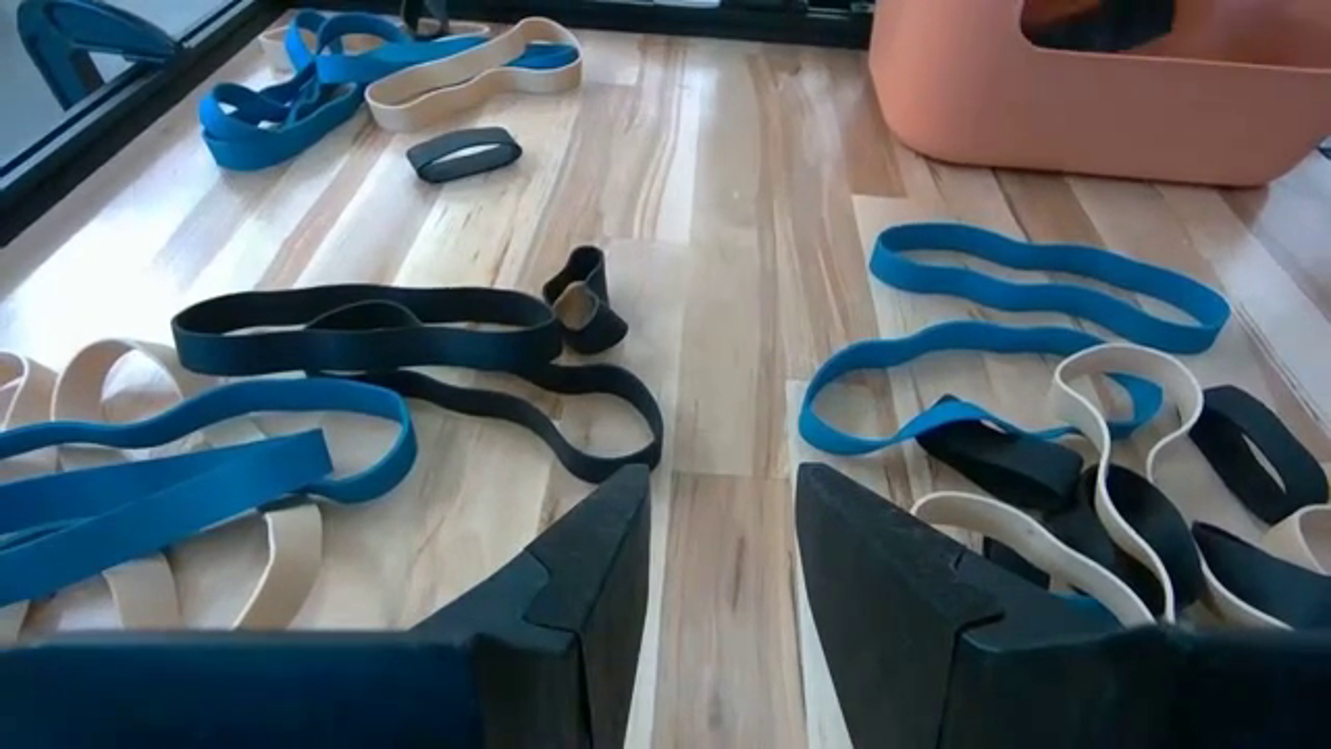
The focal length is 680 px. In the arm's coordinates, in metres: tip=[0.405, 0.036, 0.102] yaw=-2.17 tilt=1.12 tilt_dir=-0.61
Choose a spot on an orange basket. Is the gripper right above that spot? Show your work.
Orange basket: pixel (1198, 107)
Going straight down, the gripper lands at: (697, 722)
Offset right in the image ≈ 0.268 m
Offset up in the image ≈ 0.283 m
Image right, in the arm's axes = (cos(yaw), sin(yaw)) = (cos(-2.17), sin(-2.17)) = (-0.564, -0.826)
Image up, in the arm's axes = (-sin(yaw), cos(yaw)) = (0.826, -0.564)
Move = offset right × image right + offset up × image up = 0.268 × (-0.564, -0.826) + 0.283 × (0.826, -0.564) = (0.083, -0.381) m
Target = tip + move = (0.405, 0.036) + (0.083, -0.381) = (0.488, -0.345) m
Distance to move = √(0.083² + (-0.381)²) = 0.390 m
Lined up (within 0.02 m)? 0.390 ≥ 0.02, so no
